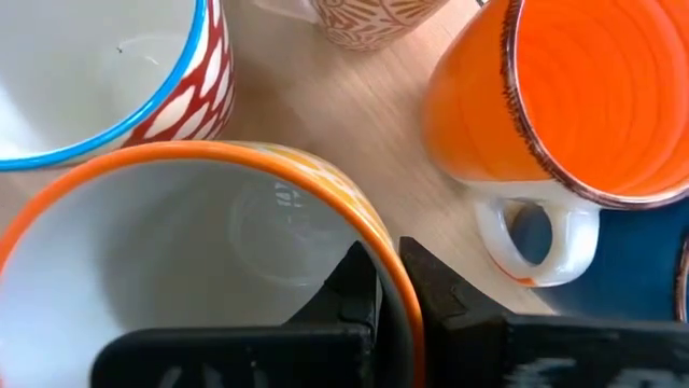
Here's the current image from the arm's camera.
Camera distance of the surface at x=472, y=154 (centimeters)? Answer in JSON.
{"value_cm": 12.7}
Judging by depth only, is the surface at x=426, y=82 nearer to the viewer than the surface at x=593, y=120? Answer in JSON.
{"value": false}
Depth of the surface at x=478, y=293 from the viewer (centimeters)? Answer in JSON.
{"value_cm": 7.0}
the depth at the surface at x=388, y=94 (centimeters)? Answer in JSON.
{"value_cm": 19.3}
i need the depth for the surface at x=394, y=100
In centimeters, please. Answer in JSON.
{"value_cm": 19.4}
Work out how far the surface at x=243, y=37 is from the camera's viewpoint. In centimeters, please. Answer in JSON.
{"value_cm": 17.9}
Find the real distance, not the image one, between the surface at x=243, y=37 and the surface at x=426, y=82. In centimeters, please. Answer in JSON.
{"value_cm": 10.1}
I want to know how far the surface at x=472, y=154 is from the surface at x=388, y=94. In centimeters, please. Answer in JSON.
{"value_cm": 8.1}
